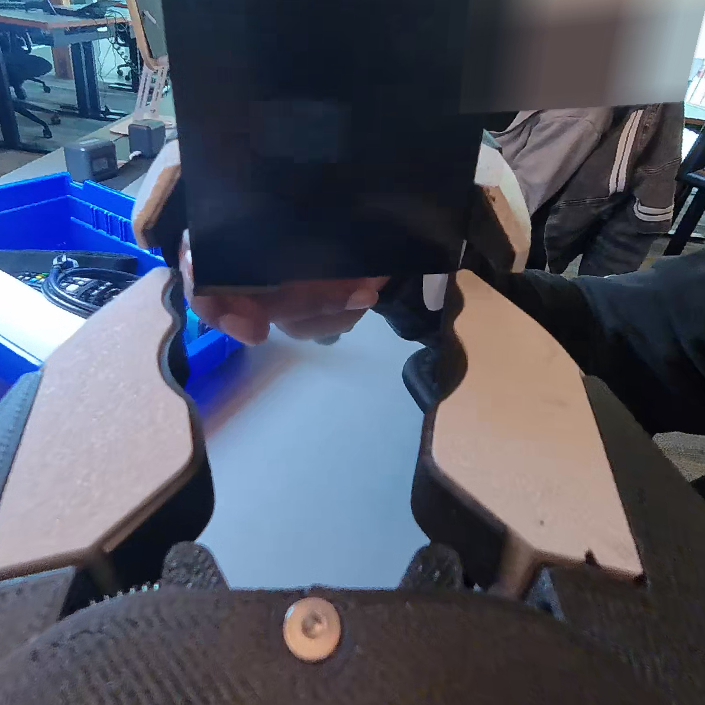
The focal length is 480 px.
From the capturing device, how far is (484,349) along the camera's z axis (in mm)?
98

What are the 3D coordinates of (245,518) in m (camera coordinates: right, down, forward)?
(-0.074, 0.109, 0.330)

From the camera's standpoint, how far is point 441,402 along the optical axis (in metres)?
0.087

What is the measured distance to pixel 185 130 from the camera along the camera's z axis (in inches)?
3.78

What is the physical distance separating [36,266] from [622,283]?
1.794ft

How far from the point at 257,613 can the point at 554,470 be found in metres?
0.047

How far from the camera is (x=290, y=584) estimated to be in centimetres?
30.3

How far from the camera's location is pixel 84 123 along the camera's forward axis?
3.403 m

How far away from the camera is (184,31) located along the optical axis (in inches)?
3.38

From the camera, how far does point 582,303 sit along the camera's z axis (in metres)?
0.400

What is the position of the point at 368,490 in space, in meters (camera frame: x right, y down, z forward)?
(0.010, 0.099, 0.366)

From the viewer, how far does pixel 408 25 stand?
0.093 metres

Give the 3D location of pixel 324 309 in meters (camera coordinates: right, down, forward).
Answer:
(-0.013, -0.021, 0.212)

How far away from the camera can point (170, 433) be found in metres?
0.076

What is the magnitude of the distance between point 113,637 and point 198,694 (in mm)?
11
